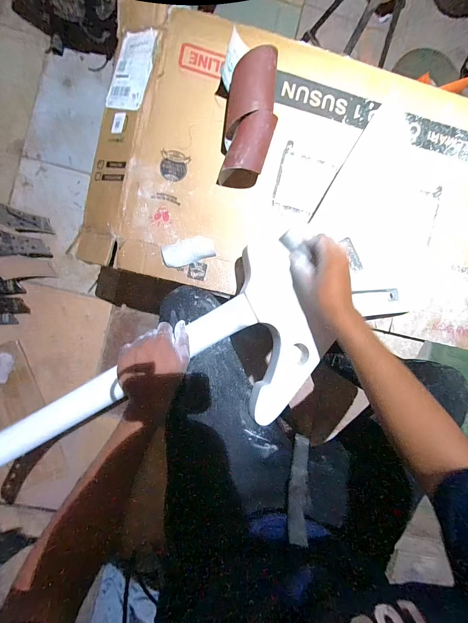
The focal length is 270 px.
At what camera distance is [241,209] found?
546 mm

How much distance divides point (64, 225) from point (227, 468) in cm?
90.8

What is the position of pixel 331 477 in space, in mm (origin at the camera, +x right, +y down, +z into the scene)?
(160, 272, 444)

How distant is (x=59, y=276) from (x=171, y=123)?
2.118ft

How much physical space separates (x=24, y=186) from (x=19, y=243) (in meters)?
0.204

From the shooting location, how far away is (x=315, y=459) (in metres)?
0.459

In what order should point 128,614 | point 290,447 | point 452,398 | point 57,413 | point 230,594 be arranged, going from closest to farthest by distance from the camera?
point 128,614, point 230,594, point 57,413, point 290,447, point 452,398

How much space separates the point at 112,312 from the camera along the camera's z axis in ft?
3.057

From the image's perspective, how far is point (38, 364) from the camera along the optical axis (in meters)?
0.914

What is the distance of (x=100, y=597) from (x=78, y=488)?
105 millimetres

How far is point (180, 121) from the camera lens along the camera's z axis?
538 millimetres

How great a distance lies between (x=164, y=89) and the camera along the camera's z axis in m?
0.528

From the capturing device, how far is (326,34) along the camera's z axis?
97.9cm

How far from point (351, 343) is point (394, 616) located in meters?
0.266

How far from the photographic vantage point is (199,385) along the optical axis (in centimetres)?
44.6

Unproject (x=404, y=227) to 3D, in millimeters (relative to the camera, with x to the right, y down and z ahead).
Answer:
(370, -183, 590)

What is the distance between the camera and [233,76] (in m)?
0.500

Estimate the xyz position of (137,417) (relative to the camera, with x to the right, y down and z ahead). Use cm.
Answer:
(-13.5, 14.9, 38.0)

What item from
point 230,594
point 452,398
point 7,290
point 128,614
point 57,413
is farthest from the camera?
point 7,290

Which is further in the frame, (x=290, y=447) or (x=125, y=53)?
(x=125, y=53)

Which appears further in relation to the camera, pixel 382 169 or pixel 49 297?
pixel 49 297

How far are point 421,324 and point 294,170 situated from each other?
16.90 inches

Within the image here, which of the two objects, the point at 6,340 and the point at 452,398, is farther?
the point at 6,340
